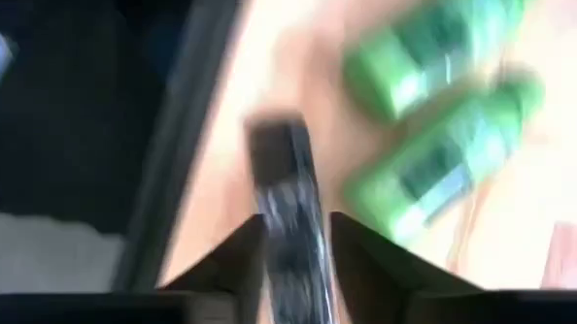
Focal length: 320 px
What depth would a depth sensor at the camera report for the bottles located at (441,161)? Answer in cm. I'd estimate 13.4 centimetres.
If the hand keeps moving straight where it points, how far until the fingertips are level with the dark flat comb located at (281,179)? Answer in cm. Looks like 2.4 centimetres.
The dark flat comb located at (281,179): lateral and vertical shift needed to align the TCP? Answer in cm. I'd say 0.7 centimetres left and 0.6 centimetres up.
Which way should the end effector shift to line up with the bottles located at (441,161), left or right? Should be right.
